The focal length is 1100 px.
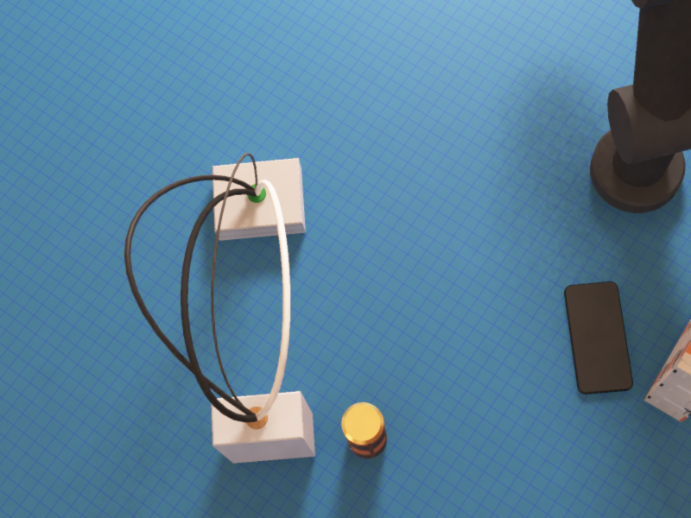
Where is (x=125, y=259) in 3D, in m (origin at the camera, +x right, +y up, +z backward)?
(-0.251, 0.000, -1.260)

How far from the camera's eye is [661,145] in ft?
4.558

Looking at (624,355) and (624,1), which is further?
(624,1)

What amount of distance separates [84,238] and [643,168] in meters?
0.803

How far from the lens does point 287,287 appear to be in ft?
4.352

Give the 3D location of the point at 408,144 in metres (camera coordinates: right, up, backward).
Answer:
(0.094, 0.170, -1.633)

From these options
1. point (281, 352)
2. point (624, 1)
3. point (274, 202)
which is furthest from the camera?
point (624, 1)

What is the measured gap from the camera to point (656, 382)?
1450mm

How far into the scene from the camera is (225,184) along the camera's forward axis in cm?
158.7

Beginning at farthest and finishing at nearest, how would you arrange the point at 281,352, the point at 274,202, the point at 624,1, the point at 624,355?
the point at 624,1 > the point at 624,355 > the point at 274,202 > the point at 281,352

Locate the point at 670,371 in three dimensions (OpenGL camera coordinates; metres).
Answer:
(0.396, -0.137, -1.344)

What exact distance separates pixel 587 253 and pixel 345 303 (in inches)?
13.82

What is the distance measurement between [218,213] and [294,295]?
15.9cm

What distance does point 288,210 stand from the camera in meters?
1.568

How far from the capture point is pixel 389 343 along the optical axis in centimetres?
154.1

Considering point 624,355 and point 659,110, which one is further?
point 624,355

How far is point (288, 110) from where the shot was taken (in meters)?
1.664

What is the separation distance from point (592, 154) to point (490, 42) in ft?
0.773

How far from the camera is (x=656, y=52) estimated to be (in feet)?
4.249

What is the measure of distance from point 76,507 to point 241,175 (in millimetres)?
514

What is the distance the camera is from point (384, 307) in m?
1.558

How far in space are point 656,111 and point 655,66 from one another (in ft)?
0.245

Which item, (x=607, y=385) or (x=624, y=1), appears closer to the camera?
(x=607, y=385)
